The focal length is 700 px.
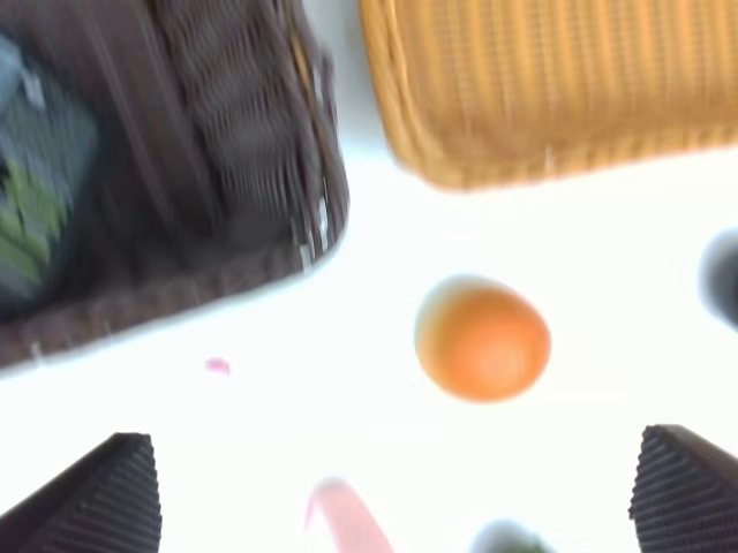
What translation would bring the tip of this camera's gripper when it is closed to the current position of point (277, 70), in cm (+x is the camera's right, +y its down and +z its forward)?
(-3.7, -10.3, 11.8)

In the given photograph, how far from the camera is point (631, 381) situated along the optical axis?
0.410m

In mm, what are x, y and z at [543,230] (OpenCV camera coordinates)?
(92, -28, 383)

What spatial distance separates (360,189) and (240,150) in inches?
3.11

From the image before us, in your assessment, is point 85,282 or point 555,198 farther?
point 555,198

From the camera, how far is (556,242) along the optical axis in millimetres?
386

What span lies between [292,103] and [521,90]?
16.2cm

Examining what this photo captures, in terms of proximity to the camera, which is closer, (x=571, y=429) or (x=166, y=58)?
(x=166, y=58)

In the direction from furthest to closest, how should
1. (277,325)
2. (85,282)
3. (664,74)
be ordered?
1. (664,74)
2. (277,325)
3. (85,282)

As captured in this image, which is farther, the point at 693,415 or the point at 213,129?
the point at 693,415

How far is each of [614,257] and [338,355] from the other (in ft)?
0.551

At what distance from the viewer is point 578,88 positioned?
14.55 inches

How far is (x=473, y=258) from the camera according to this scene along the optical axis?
37.2 centimetres

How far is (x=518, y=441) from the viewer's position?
391mm

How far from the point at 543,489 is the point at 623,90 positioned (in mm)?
224

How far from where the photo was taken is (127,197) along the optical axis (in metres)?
0.312

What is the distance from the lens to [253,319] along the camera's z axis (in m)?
0.340

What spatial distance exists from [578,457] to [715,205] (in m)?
0.169

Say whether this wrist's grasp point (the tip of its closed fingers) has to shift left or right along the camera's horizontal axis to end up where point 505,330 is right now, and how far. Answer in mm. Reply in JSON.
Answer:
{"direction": "right", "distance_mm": 59}

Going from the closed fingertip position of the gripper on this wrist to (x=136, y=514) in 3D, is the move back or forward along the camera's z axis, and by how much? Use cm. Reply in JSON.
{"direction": "back", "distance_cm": 2.0}

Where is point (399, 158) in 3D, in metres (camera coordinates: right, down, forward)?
(0.010, -0.051, 0.288)

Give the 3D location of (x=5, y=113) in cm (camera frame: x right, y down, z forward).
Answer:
(-13.1, -6.0, 25.0)

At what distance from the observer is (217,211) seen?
321 mm

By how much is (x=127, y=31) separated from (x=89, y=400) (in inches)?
6.47

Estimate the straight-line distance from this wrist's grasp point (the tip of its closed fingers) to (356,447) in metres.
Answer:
0.245

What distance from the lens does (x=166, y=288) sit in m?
0.233

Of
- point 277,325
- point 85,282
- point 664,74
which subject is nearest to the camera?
point 85,282
